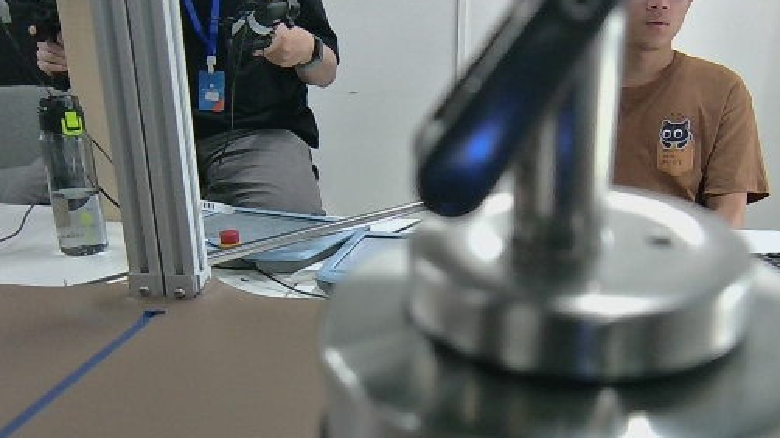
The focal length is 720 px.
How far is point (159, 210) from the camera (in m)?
0.618
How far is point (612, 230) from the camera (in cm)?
23.5
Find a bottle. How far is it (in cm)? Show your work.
Position in the image: (67, 154)
Edge pixels: (56, 93), (85, 254)
Size in the image = sqrt((85 - 56)**2 + (254 - 93)**2) = 164 px
Physical size ~ 24.2 cm
Distance = focal length * physical size / size in the image = 720 * 24.2 / 164 = 106.2 cm
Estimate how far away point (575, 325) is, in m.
0.188
